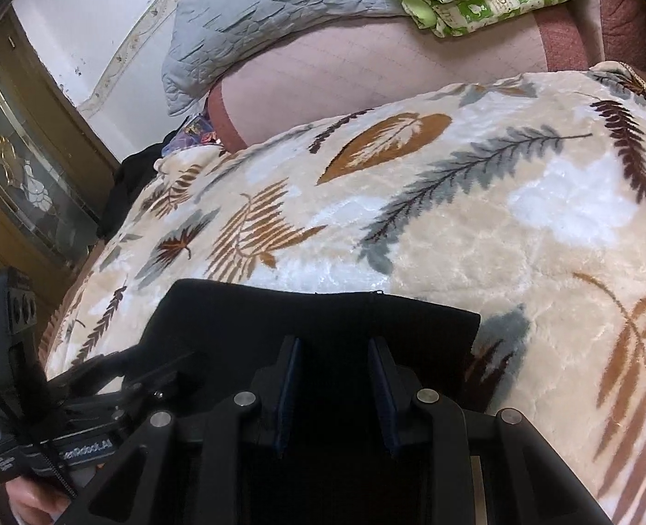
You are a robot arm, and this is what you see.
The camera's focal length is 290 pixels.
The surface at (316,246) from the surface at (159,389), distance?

15.9 centimeters

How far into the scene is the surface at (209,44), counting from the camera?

42.1 centimeters

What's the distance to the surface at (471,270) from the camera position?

15.4 centimeters

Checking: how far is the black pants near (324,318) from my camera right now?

13.2 centimeters

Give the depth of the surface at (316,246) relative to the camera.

23.3 centimeters

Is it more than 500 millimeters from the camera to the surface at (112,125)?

yes

